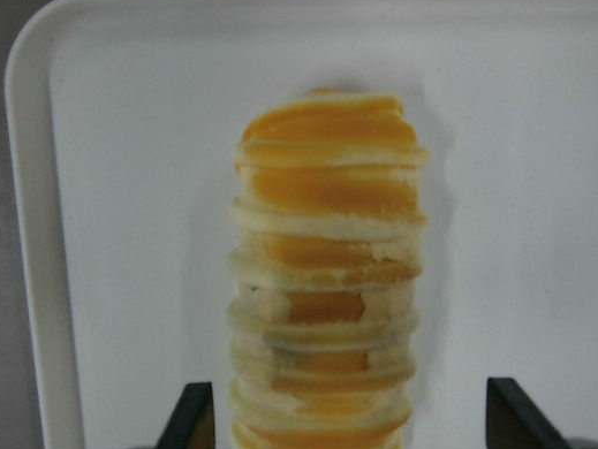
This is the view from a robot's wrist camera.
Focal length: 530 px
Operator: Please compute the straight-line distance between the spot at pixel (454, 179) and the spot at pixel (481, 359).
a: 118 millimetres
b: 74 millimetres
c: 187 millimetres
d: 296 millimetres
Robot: b
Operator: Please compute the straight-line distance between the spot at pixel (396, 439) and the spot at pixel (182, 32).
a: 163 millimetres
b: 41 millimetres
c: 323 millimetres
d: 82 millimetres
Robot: a
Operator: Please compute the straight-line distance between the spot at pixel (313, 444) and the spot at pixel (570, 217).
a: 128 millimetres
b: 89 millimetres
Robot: a
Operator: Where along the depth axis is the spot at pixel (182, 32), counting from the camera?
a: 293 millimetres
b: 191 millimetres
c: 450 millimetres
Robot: b
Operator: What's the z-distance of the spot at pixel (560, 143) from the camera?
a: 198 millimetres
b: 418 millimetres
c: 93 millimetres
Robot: a
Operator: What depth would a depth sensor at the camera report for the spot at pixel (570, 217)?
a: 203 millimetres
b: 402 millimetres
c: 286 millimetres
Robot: a
